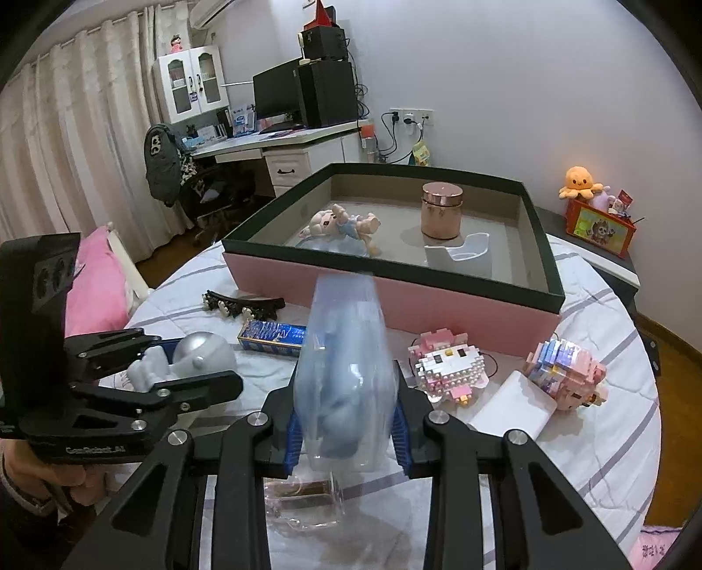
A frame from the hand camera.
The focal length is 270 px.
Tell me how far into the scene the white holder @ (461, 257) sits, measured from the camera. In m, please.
0.171m
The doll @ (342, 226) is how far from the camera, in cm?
25.7cm
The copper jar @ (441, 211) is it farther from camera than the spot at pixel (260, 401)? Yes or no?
Yes
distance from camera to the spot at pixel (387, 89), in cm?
110.5cm
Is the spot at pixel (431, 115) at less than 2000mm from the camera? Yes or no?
Yes
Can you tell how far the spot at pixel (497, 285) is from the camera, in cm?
14.5cm
